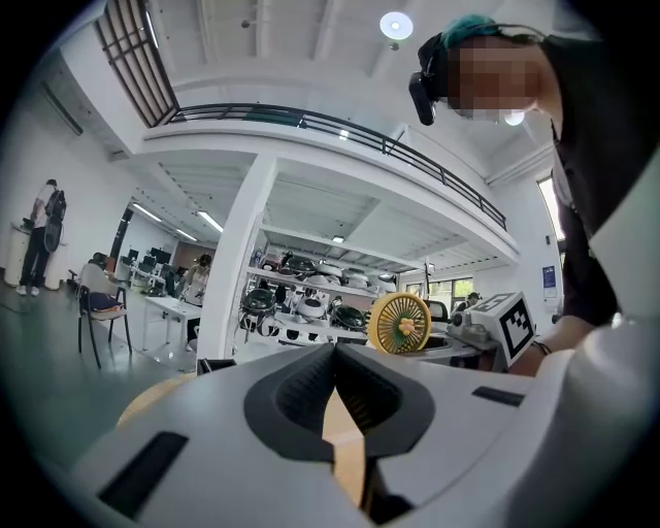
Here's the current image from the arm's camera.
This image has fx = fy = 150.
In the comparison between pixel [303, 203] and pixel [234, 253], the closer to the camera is pixel [234, 253].
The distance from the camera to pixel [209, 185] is 2.29 metres.
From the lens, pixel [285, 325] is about 1.28 metres away.
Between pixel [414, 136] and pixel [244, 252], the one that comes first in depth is pixel [244, 252].
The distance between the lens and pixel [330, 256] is 2.08 metres.
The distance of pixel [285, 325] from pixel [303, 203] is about 2.13 metres.
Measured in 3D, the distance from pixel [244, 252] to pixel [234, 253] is 0.12 metres.
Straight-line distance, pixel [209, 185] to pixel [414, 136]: 4.38 metres.
